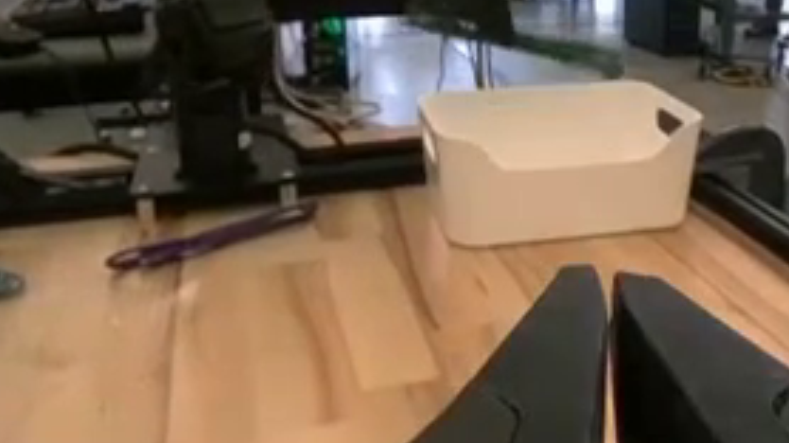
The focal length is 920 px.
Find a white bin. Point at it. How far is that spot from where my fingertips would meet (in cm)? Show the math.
Where the fingertips would meet: at (617, 299), depth: about 10.9 cm
White bin: at (620, 134), depth: about 77.2 cm
Forward = object depth - fingertip depth = 77.2 - 10.9 = 66.3 cm
Right of the fingertips: about 6.7 cm
Down from the fingertips: about -2.4 cm
Straight-line distance = sqrt(forward^2 + right^2 + down^2) = sqrt(66.3^2 + 6.7^2 + (-2.4)^2) = 66.7 cm
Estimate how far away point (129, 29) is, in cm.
104.3
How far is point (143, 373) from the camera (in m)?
0.489
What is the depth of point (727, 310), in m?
0.556
